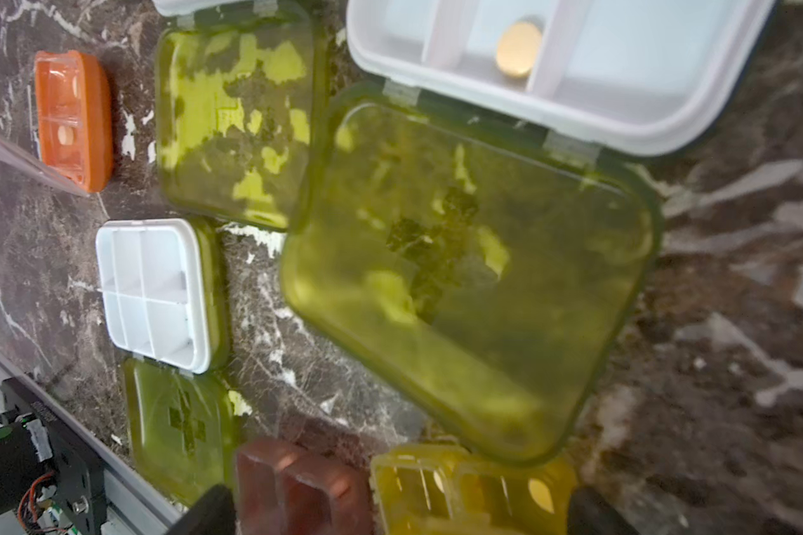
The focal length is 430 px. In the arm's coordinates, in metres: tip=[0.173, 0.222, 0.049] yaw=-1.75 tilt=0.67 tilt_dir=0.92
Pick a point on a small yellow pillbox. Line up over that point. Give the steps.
Small yellow pillbox: at (478, 528)
Spot straight below the gripper: (460, 444)
Offset right in the image ≈ 0.010 m
Offset up in the image ≈ -0.014 m
Image right, in the arm's axes = (cos(yaw), sin(yaw)) = (cos(-1.75), sin(-1.75)) = (-0.178, -0.984)
Image up, in the arm's axes = (-sin(yaw), cos(yaw)) = (0.984, -0.178)
Move = offset right * image right + offset up * image up = 0.010 * (-0.178, -0.984) + (-0.014) * (0.984, -0.178) = (-0.016, -0.007) m
Target = tip + move = (0.173, 0.222) + (-0.016, -0.007) = (0.157, 0.215) m
Length of the move = sqrt((-0.016)^2 + (-0.007)^2) = 0.017 m
Lined up to begin with (within 0.02 m)? 0.017 < 0.02, so yes
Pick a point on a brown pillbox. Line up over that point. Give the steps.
Brown pillbox: at (305, 517)
Spot straight below the gripper: (460, 444)
Offset right in the image ≈ -0.064 m
Offset up in the image ≈ -0.052 m
Image right, in the arm's axes = (cos(yaw), sin(yaw)) = (cos(-1.75), sin(-1.75)) = (-0.178, -0.984)
Image up, in the arm's axes = (-sin(yaw), cos(yaw)) = (0.984, -0.178)
Move = offset right * image right + offset up * image up = -0.064 * (-0.178, -0.984) + (-0.052) * (0.984, -0.178) = (-0.040, 0.072) m
Target = tip + move = (0.173, 0.222) + (-0.040, 0.072) = (0.133, 0.294) m
Length of the move = sqrt((-0.040)^2 + 0.072^2) = 0.082 m
Lined up to begin with (within 0.02 m)? 0.082 >= 0.02, so no
